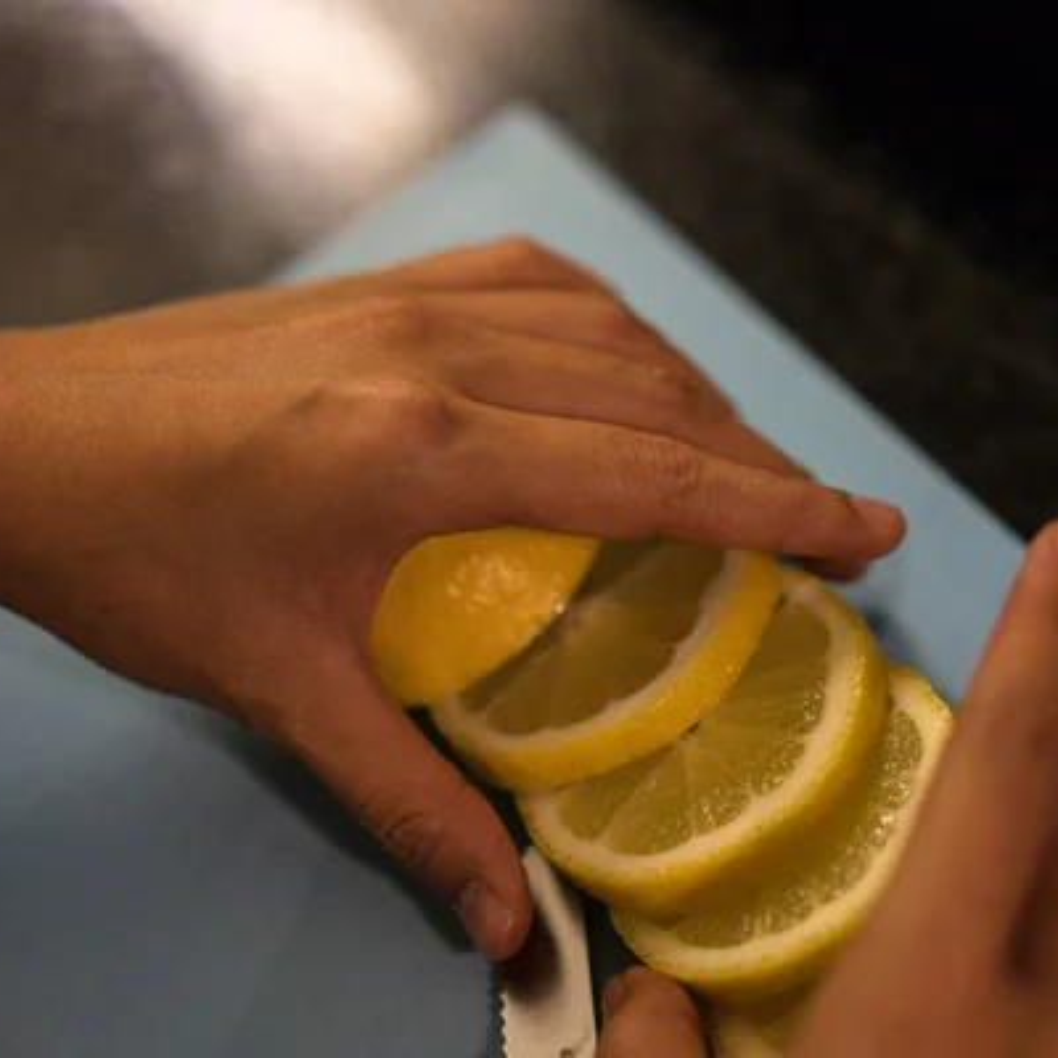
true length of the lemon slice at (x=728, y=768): 56 millimetres
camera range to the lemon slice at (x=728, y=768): 335 millimetres
